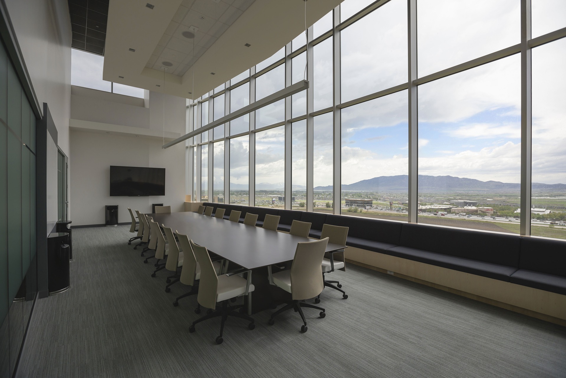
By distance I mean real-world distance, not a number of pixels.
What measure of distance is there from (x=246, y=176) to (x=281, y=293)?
21.7 ft

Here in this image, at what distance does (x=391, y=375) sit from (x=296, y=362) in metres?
0.79

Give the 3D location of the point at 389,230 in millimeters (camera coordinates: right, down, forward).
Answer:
(2119, 832, 5246)

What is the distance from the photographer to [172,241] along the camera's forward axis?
3.74 m

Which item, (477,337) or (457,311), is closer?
(477,337)

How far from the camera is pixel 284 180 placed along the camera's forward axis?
8.12 metres

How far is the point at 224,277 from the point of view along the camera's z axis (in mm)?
3109

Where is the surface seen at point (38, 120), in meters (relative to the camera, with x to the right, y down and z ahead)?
(-3.04, -0.86, 3.27)

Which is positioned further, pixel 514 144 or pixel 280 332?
pixel 514 144

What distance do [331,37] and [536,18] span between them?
13.5ft

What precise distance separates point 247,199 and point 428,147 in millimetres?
6251

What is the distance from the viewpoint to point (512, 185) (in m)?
4.20

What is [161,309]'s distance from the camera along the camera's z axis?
334cm

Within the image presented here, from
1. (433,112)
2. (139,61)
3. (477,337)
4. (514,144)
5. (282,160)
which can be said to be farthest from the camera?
(282,160)

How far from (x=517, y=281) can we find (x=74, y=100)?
1299 cm

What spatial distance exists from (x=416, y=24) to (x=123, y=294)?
709 cm

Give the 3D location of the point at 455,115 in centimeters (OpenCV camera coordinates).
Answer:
(321, -136, 489)

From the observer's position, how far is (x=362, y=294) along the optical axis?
12.6 feet

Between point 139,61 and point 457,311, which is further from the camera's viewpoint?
point 139,61

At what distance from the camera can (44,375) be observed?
7.09ft

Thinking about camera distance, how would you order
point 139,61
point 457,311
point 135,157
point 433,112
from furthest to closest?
point 135,157, point 139,61, point 433,112, point 457,311

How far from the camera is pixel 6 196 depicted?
176 centimetres

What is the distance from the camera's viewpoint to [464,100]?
475 centimetres
